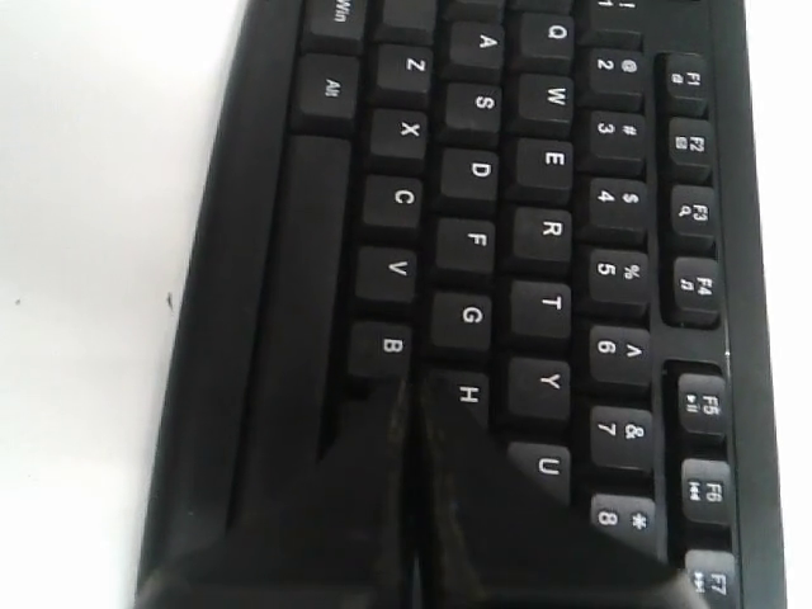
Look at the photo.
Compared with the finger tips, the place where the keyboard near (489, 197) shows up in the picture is higher.
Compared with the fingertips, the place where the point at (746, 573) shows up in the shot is lower.
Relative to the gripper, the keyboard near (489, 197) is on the right.
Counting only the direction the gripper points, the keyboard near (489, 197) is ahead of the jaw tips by 0.057 metres.
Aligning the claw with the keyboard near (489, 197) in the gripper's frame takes 0.021 metres right and 0.037 metres up.
